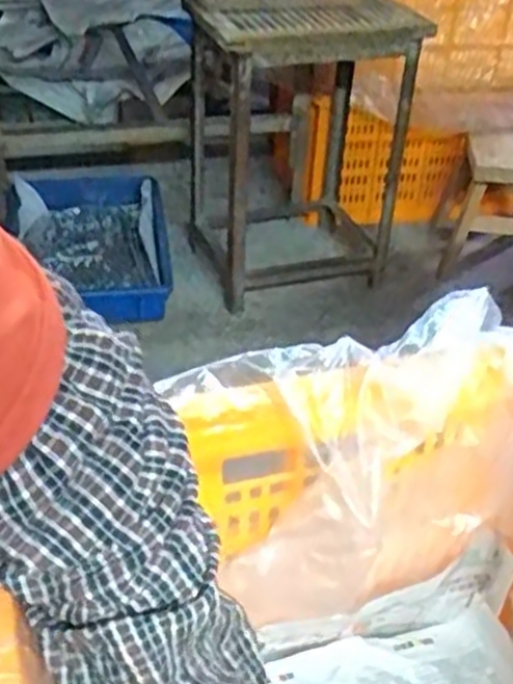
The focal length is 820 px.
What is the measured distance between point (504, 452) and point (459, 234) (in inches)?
45.95

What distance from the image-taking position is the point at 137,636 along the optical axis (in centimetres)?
33.7

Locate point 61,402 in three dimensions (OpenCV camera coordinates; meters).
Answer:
(-0.071, 0.022, 0.296)

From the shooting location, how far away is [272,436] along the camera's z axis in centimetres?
45.0

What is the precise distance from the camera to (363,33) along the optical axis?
1.233 m

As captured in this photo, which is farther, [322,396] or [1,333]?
[322,396]

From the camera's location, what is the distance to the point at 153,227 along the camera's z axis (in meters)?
1.693

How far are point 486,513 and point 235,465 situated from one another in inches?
7.15

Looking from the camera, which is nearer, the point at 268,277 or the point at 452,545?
the point at 452,545

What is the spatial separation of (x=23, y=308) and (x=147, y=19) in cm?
200.1

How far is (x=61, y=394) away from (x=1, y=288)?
0.048 m

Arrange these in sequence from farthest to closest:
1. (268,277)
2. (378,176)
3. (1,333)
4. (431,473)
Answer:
(378,176), (268,277), (431,473), (1,333)

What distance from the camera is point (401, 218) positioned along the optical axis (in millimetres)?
1770

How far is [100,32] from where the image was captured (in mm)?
2021

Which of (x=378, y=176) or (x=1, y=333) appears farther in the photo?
(x=378, y=176)

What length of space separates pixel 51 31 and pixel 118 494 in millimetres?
2089

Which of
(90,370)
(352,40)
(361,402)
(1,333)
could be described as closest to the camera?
(1,333)

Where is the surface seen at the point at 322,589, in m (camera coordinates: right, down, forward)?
(0.038, 0.141, 0.466)

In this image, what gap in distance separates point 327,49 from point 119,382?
1008mm

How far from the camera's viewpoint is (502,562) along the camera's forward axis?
1.834ft

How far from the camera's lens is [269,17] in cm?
127.9

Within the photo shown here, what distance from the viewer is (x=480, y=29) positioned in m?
1.541

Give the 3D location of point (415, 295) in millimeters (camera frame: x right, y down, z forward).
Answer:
(285, -82, 1483)
